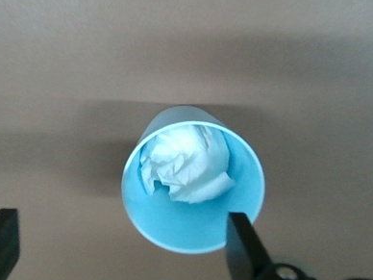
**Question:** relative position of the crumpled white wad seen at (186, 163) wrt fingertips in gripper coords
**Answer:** 3.7 centimetres to the right, 0.9 centimetres up and 8.1 centimetres forward in the hand's frame.

